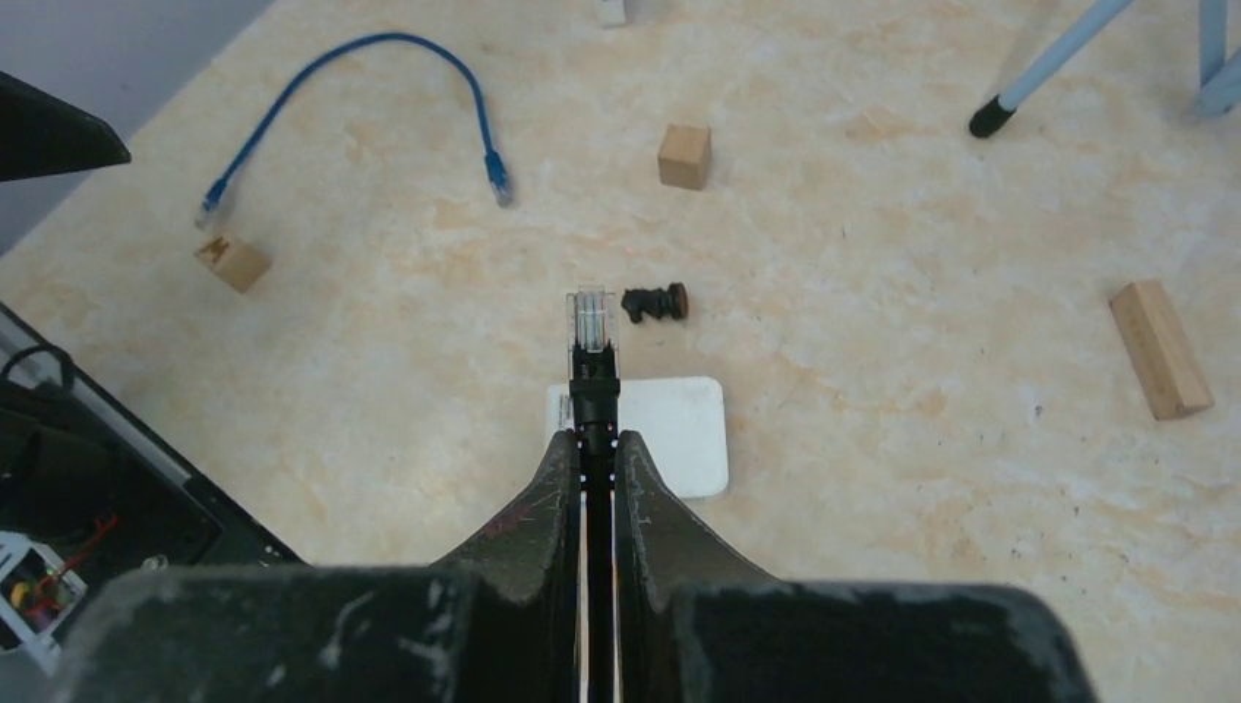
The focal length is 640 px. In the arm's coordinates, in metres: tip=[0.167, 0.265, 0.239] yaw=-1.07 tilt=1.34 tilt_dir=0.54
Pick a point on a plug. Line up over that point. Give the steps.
Plug: at (591, 322)
Going straight down, the gripper lands at: (604, 443)
Offset right in the image ≈ -0.001 m
Offset up in the image ≈ 0.022 m
Image right, in the arm's axes = (cos(yaw), sin(yaw)) = (cos(-1.07), sin(-1.07)) = (0.480, -0.877)
Image up, in the arm's axes = (-sin(yaw), cos(yaw)) = (0.877, 0.480)
Move = offset right * image right + offset up * image up = -0.001 * (0.480, -0.877) + 0.022 * (0.877, 0.480) = (0.019, 0.011) m
New position = tip + move = (0.167, 0.265) + (0.019, 0.011) = (0.186, 0.276) m
Distance to move = sqrt(0.019^2 + 0.011^2) = 0.022 m
Lined up to begin with (within 0.02 m)? 0.022 >= 0.02, so no
